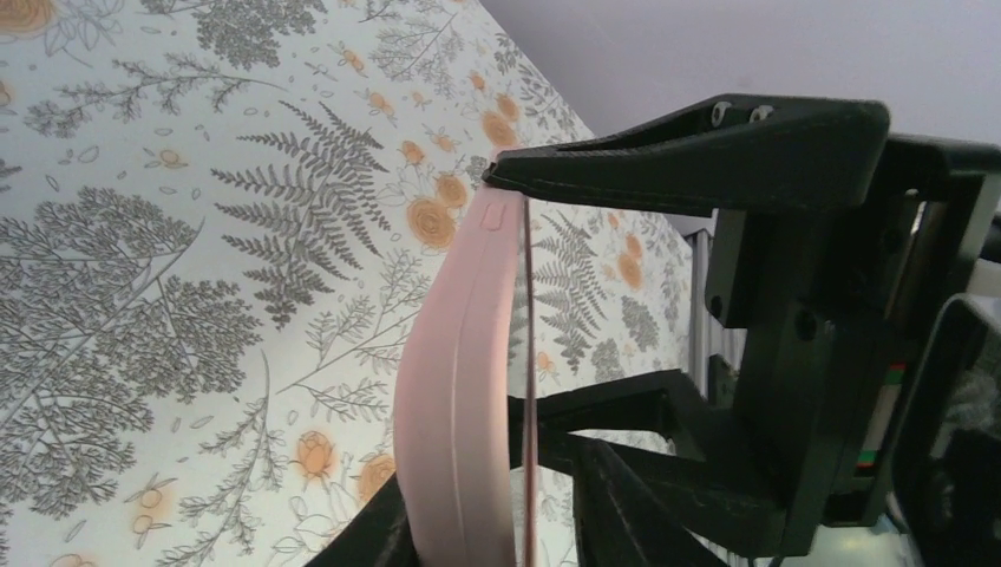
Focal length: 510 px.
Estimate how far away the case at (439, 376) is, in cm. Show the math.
True size ≈ 1.4 cm
Opposite edges: (398, 375), (506, 378)
Size in pixels = √((506 − 398)² + (378 − 375)²) = 108 px
Depth = focal length × true size / size in pixels = 510 × 1.4 / 108 = 6.6 cm
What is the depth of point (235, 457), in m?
0.221
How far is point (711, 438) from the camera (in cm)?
15.7
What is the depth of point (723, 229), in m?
0.165
